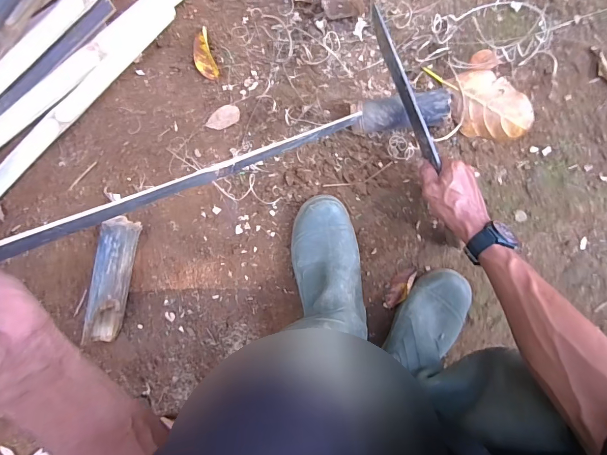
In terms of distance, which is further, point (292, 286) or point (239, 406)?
point (292, 286)

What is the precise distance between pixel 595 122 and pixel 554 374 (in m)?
0.395

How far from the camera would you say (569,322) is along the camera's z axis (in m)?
0.345

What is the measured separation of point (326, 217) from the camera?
540 mm

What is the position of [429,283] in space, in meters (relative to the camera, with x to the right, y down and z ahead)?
(0.194, 0.085, 0.560)

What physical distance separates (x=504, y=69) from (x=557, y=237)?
270 millimetres

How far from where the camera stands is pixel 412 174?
56.0cm

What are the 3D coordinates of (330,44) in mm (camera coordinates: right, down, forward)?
(41, -277, 529)

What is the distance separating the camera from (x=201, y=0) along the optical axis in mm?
550

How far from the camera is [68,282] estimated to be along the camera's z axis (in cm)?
62.4

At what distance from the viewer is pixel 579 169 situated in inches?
21.23

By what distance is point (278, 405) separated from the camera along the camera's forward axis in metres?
0.274

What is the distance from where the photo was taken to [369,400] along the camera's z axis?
313 millimetres

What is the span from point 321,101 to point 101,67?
1.141ft

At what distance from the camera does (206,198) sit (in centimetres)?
58.8

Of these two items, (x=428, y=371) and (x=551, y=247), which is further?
(x=551, y=247)

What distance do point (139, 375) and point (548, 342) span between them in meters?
0.622

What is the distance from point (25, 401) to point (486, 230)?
45.8 centimetres

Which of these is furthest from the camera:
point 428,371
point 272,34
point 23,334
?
point 272,34

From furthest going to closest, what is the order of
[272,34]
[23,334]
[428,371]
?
[272,34], [428,371], [23,334]

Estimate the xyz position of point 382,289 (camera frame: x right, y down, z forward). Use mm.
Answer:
(131, 100, 601)

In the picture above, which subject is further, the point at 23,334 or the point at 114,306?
the point at 114,306

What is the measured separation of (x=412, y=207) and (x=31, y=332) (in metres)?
0.495
